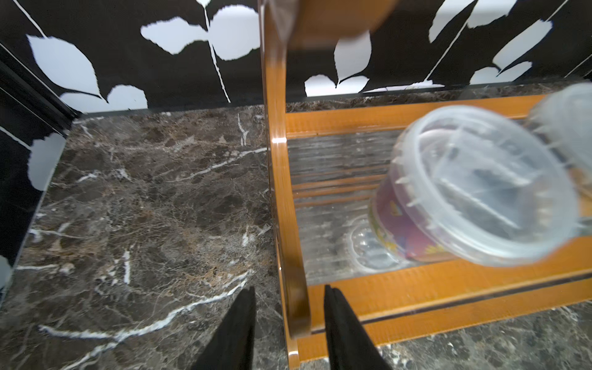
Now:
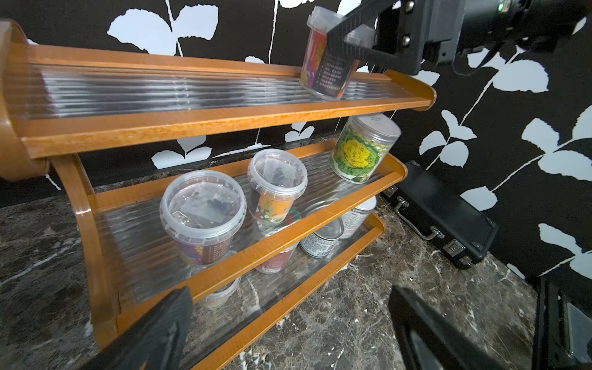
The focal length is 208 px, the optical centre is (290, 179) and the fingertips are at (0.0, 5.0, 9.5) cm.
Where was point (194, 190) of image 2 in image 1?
[447, 142]
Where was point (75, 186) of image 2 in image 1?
[278, 99]
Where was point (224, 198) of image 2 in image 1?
[505, 172]
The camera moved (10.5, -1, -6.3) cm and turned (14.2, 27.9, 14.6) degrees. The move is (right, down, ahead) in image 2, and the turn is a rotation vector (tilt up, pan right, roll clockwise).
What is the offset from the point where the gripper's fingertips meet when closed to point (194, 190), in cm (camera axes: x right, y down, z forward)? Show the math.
Match in image 1: (447, 142)
Lens distortion: small
With the camera's turn undone = (447, 142) rotated by (-14.2, -27.9, -14.6) degrees = (317, 177)
Parallax in x = 317 − 194 = 123 px
Pixels from centre = 317 − 290 = 27 px
Depth = (focal length × move right − pixels from centre × move ahead) / parallax = (208 × 10.5 − 27 × (-6.3)) / 123 = (2184 − (-170.1)) / 123 = 2354.1 / 123 = 19.1 cm
Right of the camera = (x − centre x) × depth / focal length = (194 − 290) × 19.1 / 208 = -8.8 cm
Down from the camera = (y − centre y) × depth / focal length = (190 − 179) × 19.1 / 208 = 1.0 cm
Offset = (right, down, depth) − fingertips = (-8.8, 1.0, 19.1) − (0.0, 5.0, 9.5) = (-8.8, -4.0, 9.6) cm
If I closed now, would that point be between the fingertips? no
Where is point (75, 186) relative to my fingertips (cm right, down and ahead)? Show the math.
Match in image 1: (278, 99)
Lens distortion: small
With the camera's turn undone = (278, 99) rotated by (-14.2, -27.9, -14.6) degrees = (152, 166)
Parallax in x = 152 − 75 = 77 px
Pixels from centre = 152 − 290 = -138 px
Depth = (focal length × move right − pixels from centre × move ahead) / parallax = (208 × 10.5 − (-138) × (-6.3)) / 77 = (2184 − 869.4) / 77 = 1314.6 / 77 = 17.1 cm
Right of the camera = (x − centre x) × depth / focal length = (75 − 290) × 17.1 / 208 = -17.7 cm
Down from the camera = (y − centre y) × depth / focal length = (186 − 179) × 17.1 / 208 = 0.6 cm
Offset = (right, down, depth) − fingertips = (-17.7, 0.6, 17.1) − (0.0, 5.0, 9.5) = (-17.7, -4.4, 7.6) cm
If I closed now, would that point be between the fingertips? no
